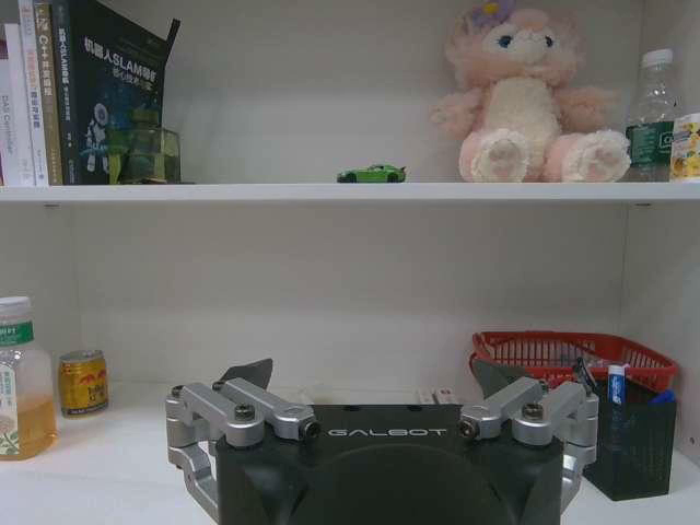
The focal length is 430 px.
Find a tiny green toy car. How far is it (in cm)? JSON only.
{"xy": [372, 172], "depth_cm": 50.5}
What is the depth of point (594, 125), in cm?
57.1
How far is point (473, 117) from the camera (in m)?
0.577
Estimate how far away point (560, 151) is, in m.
0.520
